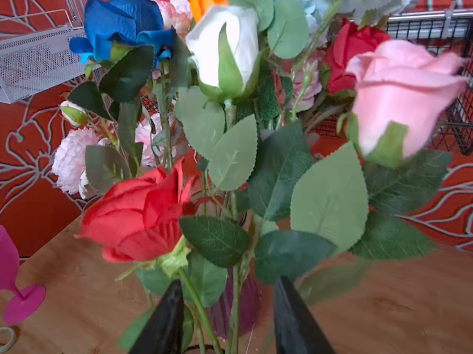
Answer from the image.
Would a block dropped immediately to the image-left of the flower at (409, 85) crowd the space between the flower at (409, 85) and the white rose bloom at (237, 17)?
yes
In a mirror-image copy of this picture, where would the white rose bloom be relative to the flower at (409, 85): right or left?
right
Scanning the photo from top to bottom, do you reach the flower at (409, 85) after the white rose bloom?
yes
